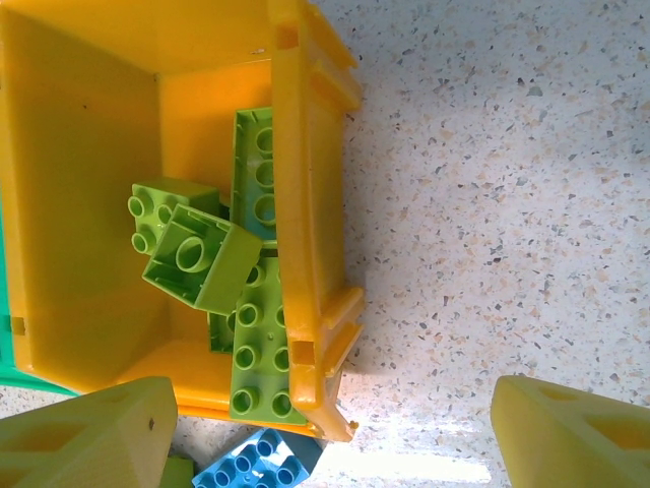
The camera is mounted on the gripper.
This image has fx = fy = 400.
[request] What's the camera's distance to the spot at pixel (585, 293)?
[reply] about 6.3 in
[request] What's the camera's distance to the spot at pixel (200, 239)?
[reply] about 5.6 in
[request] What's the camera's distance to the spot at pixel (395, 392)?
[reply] about 7.4 in
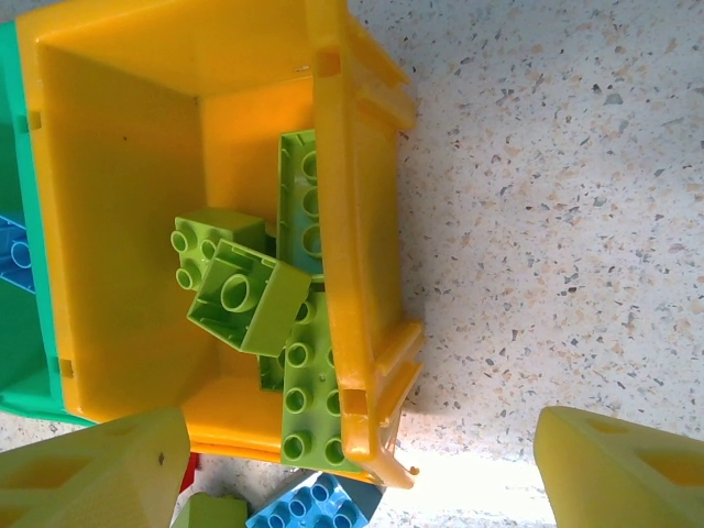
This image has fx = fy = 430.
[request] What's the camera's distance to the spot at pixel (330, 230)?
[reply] about 4.5 in
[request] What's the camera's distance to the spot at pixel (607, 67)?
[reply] about 5.9 in
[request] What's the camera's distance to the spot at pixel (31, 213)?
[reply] about 6.2 in
